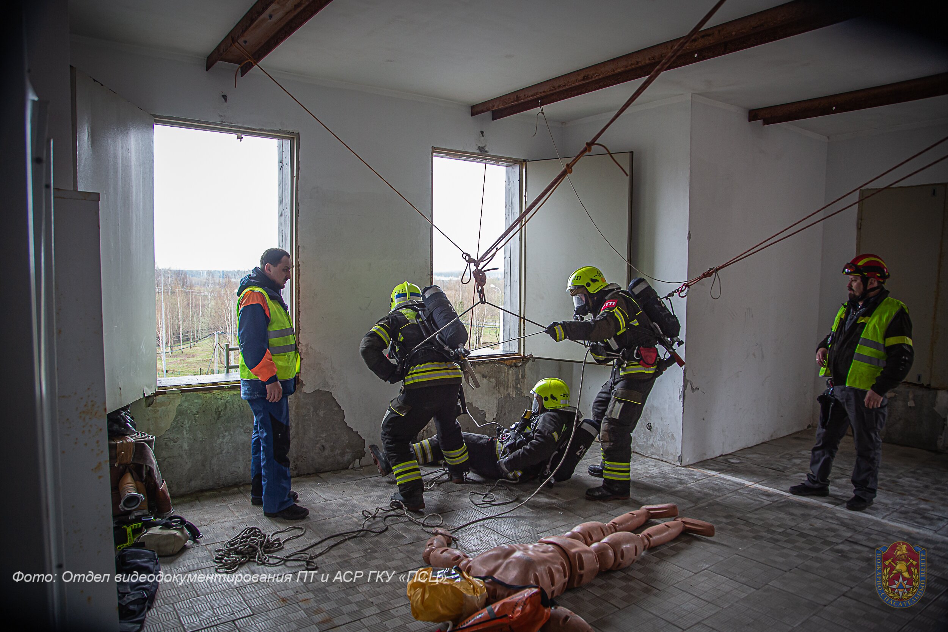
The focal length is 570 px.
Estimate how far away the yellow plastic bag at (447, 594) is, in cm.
243.4
